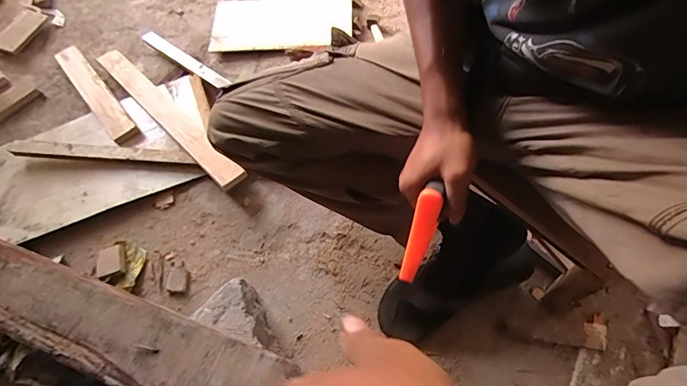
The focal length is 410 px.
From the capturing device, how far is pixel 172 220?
83.7 cm

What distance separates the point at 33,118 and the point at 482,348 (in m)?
1.069

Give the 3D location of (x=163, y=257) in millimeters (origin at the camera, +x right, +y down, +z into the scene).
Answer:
(-327, 119, 800)

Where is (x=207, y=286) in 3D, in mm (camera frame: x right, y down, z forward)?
(-236, 166, 760)

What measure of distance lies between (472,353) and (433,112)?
0.429 metres

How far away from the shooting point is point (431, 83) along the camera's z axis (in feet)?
1.347

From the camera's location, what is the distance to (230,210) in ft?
2.714

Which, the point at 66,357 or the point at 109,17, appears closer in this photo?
the point at 66,357

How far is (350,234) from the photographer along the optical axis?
770 millimetres

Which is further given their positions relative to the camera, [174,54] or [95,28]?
[95,28]

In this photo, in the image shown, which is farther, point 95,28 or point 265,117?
point 95,28

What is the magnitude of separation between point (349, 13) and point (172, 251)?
70.6cm

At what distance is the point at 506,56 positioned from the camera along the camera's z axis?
0.399 metres

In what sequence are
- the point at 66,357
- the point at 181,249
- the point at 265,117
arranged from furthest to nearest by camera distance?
the point at 181,249 > the point at 66,357 > the point at 265,117

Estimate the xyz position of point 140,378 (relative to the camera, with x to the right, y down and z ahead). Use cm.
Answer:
(-28.3, 26.3, 61.7)

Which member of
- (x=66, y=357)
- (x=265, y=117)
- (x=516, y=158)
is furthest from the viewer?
(x=66, y=357)

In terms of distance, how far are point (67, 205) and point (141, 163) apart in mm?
153

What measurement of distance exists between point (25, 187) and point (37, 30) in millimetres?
485

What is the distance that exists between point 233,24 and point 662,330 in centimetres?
110.2

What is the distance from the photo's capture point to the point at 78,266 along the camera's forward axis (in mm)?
819

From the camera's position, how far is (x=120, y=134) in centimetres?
90.6

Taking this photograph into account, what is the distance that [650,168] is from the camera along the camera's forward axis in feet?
0.858

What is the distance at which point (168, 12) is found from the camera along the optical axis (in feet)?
3.731
